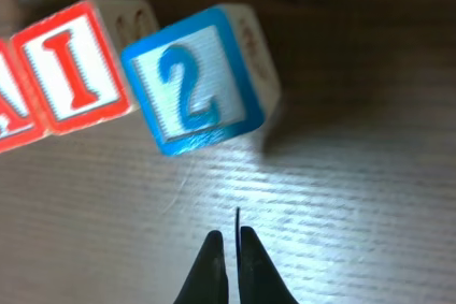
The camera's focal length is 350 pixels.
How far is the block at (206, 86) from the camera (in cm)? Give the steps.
Real size ≈ 2.9 cm
Edge pixels: (181, 22), (227, 137)
Size in the image = √((227 − 181)² + (137 − 22)²) = 124 px
Distance from the camera = focal length × real size ÷ size in the image = 350 × 2.9 ÷ 124 = 8.2 cm
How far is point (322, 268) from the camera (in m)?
0.124
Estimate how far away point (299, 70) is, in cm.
10.5
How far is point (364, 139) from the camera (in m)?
0.106
